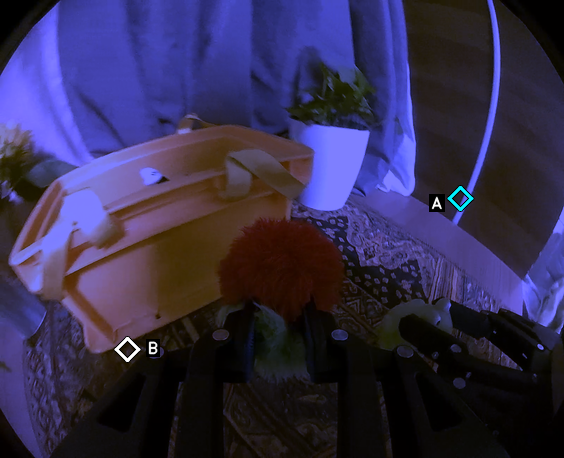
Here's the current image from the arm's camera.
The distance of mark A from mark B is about sixty-six centimetres.
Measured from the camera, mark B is sixteen centimetres away.
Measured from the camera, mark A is thirty-seven centimetres away.
